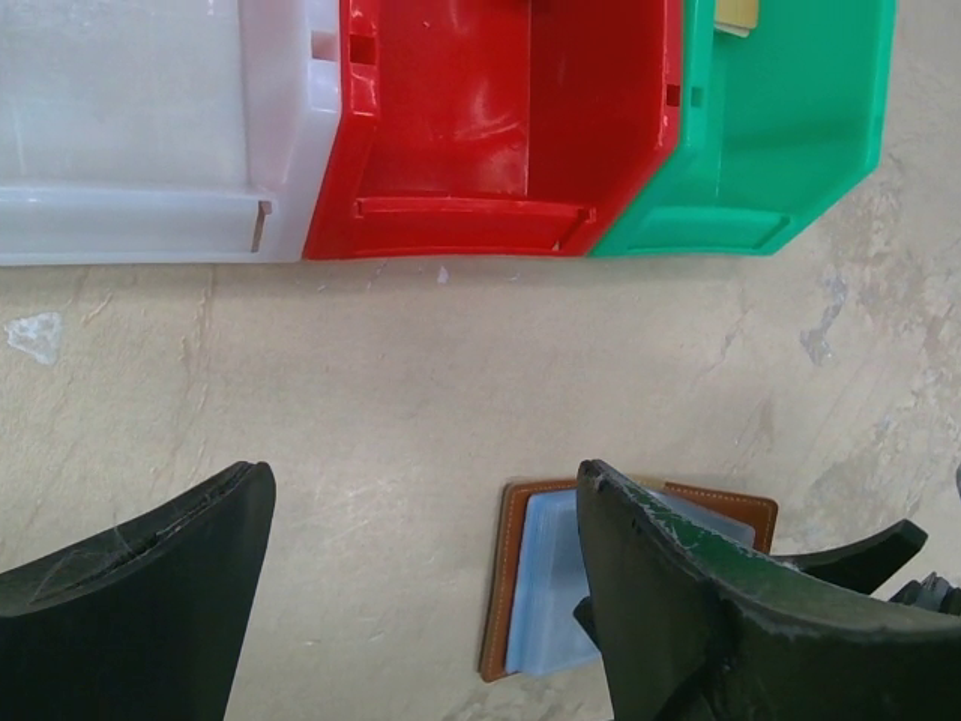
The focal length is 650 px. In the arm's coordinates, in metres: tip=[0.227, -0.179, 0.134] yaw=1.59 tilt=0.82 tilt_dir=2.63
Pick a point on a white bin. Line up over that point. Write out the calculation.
White bin: at (45, 131)
Where the gripper would land: (286, 389)
Offset right in the image ≈ -0.074 m
Offset up in the image ≈ 0.089 m
Image right, in the arm's axes = (cos(yaw), sin(yaw)) = (cos(1.59), sin(1.59)) = (-0.019, 1.000)
Image up, in the arm's axes = (-sin(yaw), cos(yaw)) = (-1.000, -0.019)
Move = offset right × image right + offset up × image up = -0.074 × (-0.019, 1.000) + 0.089 × (-1.000, -0.019) = (-0.088, -0.076) m
New position = tip + move = (0.227, -0.179) + (-0.088, -0.076) = (0.139, -0.255) m
Length of the move = √((-0.088)² + (-0.076)²) = 0.116 m
Already lined up (within 0.02 m)? 0.116 ≥ 0.02, so no
